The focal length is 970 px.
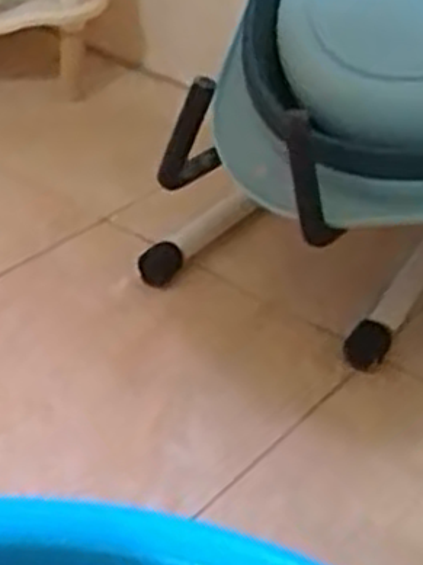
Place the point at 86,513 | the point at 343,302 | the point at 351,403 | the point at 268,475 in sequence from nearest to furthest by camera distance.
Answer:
the point at 86,513 < the point at 268,475 < the point at 351,403 < the point at 343,302

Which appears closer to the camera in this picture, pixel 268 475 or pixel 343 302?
pixel 268 475

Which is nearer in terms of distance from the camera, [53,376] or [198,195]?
[53,376]

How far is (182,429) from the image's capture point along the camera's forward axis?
702mm

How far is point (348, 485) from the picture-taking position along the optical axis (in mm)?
663

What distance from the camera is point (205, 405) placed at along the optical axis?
2.384 feet

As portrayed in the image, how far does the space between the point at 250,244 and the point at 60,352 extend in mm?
211

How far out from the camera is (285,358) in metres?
0.78

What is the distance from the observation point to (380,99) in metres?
0.68

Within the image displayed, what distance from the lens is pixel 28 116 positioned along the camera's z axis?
3.423 ft

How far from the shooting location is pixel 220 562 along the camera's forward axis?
1.277 ft

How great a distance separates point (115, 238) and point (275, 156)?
8.80 inches

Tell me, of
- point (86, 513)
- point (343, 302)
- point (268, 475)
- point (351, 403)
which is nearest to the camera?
point (86, 513)

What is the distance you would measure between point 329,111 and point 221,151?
0.10m

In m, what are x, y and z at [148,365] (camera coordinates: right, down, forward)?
(-0.049, 0.065, 0.763)

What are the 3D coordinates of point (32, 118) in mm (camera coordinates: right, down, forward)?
(-192, -177, 1049)

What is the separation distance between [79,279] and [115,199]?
0.11m

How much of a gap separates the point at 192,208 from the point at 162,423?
26.8 cm

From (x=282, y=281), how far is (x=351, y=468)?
0.22 m

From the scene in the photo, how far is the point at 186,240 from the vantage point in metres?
0.89

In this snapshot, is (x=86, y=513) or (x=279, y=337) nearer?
(x=86, y=513)

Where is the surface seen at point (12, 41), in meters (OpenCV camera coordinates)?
(-0.223, -0.272, 1.096)

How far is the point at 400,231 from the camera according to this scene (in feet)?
2.77
